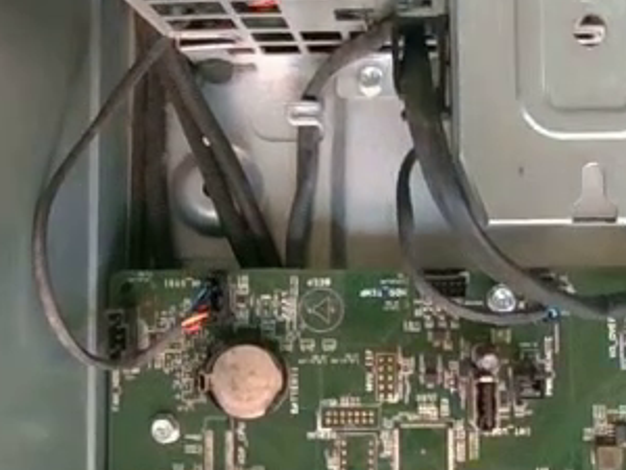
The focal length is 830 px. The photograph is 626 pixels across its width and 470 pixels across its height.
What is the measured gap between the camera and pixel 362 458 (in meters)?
0.232

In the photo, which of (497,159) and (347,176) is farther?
(347,176)

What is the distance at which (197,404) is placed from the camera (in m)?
0.238

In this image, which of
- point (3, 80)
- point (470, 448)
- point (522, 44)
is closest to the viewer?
point (522, 44)

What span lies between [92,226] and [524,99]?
0.432 feet

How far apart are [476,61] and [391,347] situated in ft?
0.340

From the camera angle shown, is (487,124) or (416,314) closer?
(487,124)

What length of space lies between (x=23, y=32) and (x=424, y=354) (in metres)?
0.131

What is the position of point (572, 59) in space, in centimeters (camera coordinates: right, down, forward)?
(4.8, -3.2, 14.8)

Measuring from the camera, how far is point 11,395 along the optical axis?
19.1 centimetres

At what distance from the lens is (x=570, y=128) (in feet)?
0.484

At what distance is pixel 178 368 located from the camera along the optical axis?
9.39 inches

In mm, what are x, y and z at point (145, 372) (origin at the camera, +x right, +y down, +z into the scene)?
(-47, 39, 240)

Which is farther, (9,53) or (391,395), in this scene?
(391,395)

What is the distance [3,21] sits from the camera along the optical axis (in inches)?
7.38

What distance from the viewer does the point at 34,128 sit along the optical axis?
202mm

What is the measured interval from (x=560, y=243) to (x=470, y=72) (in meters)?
0.103

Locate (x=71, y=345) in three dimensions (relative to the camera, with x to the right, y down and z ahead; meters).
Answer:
(-0.058, 0.027, 0.207)

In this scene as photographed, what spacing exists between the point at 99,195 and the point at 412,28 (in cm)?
10.6

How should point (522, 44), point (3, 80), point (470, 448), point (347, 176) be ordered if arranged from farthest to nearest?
1. point (347, 176)
2. point (470, 448)
3. point (3, 80)
4. point (522, 44)

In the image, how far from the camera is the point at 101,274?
23.7 cm

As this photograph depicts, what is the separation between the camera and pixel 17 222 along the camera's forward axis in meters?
0.194

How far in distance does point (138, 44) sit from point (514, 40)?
129 millimetres
